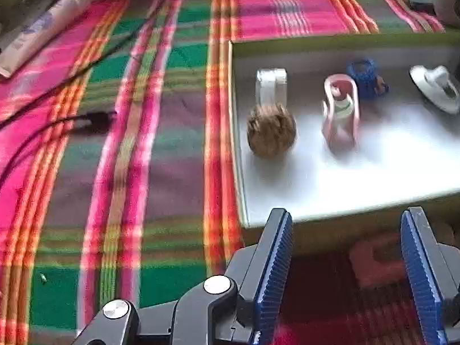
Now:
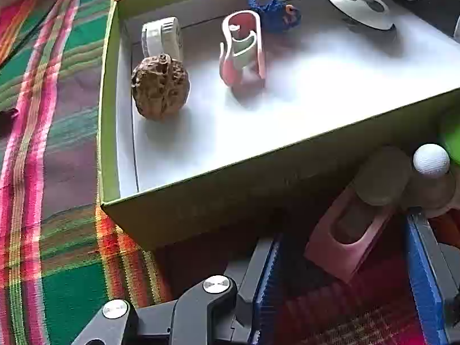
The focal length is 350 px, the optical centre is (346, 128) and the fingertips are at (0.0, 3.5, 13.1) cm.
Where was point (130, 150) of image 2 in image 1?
[240, 178]
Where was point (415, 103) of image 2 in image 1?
out of view
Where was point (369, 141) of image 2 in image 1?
[437, 211]
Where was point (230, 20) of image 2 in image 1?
[332, 83]
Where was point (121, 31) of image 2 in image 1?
[232, 68]
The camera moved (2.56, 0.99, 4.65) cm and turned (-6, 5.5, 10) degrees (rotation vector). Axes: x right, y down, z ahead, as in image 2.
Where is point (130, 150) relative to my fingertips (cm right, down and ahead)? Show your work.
Same point in image 1: (240, 178)
Lens distortion: too large to triangulate
Depth ≈ 13.5 cm
Right of the camera ≈ -9.6 cm
Down from the camera ≈ 1.0 cm
From the fingertips = (right, down, depth) − fingertips = (-9.6, 1.0, 13.5) − (0.0, 3.5, 13.1) = (-9.6, -2.5, 0.4) cm
If I closed now, would that point be between the fingertips? no
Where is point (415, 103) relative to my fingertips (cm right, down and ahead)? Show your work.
Same point in image 1: out of view, so can't triangulate
Depth ≈ 12.1 cm
Right of the camera = (x − centre x) × depth ÷ focal length = (415 − 346) × 12.1 ÷ 350 = 2.4 cm
Down from the camera = (y − centre y) × depth ÷ focal length = (103 − 128) × 12.1 ÷ 350 = -0.9 cm
From the fingertips = (right, down, depth) − fingertips = (2.4, -0.9, 12.1) − (0.0, 3.5, 13.1) = (2.4, -4.4, -1.0) cm
If I closed now, would that point be between the fingertips? no
